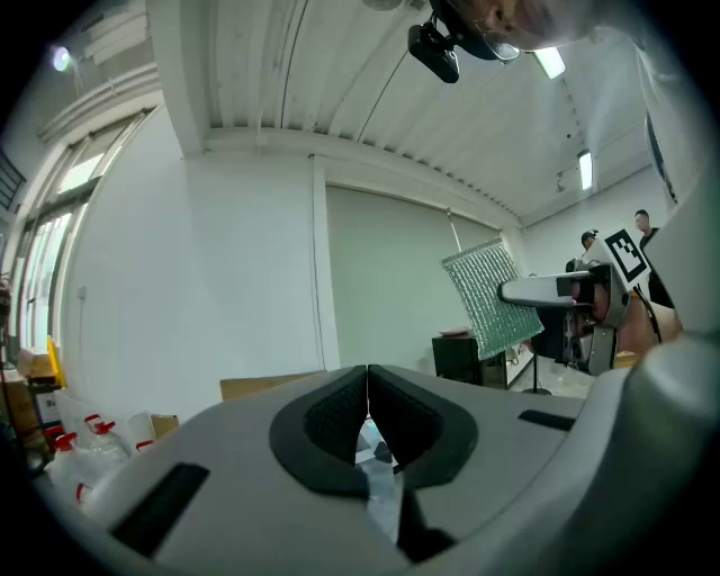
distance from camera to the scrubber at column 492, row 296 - 0.16 meters
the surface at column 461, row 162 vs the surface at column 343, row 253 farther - the surface at column 461, row 162
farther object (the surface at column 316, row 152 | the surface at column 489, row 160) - the surface at column 489, row 160
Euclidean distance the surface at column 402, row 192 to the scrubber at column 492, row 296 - 1.93 meters
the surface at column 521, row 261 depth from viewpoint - 2.74 meters
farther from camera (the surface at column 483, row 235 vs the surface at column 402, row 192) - the surface at column 483, row 235
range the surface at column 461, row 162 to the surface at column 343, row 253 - 1.99 meters
